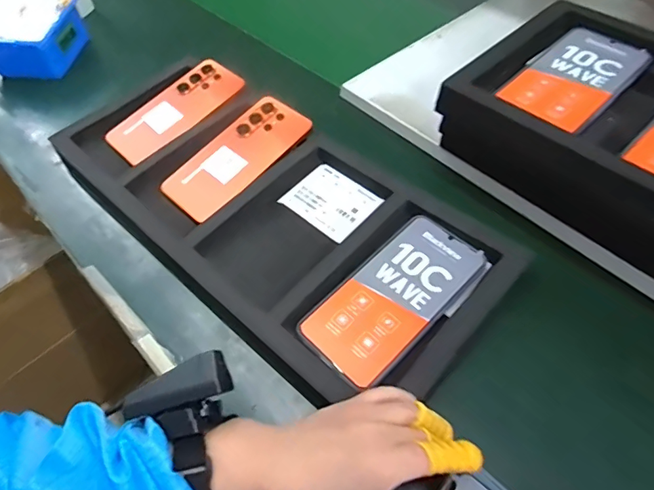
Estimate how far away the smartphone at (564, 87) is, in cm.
43.6
